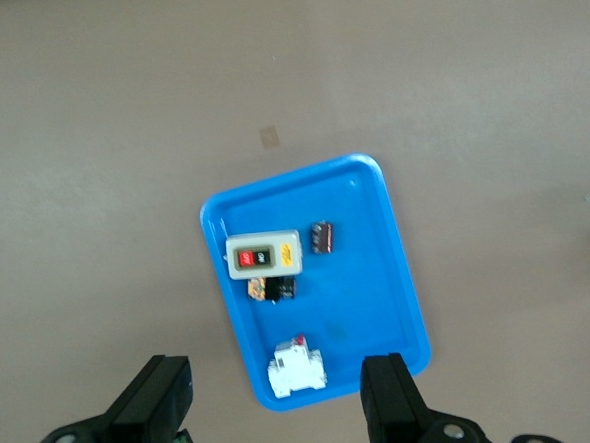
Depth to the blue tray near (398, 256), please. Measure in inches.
21.2 inches

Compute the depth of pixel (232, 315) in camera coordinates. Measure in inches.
21.8 inches

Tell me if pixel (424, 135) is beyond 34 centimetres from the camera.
yes

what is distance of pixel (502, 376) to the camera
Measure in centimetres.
57.3 centimetres

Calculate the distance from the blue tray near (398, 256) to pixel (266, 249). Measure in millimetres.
184 millimetres

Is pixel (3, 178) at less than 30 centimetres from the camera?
no

